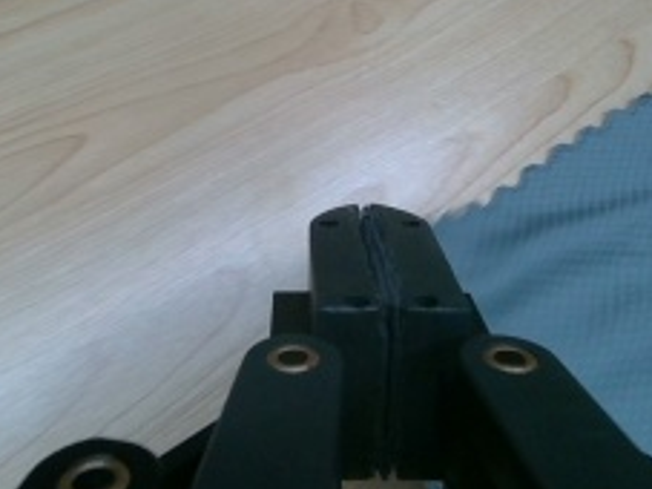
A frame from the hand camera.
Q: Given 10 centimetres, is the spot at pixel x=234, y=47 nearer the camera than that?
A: No
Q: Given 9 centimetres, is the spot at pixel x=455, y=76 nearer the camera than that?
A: No
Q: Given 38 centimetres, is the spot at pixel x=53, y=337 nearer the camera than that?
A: Yes
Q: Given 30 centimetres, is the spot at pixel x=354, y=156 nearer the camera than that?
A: Yes
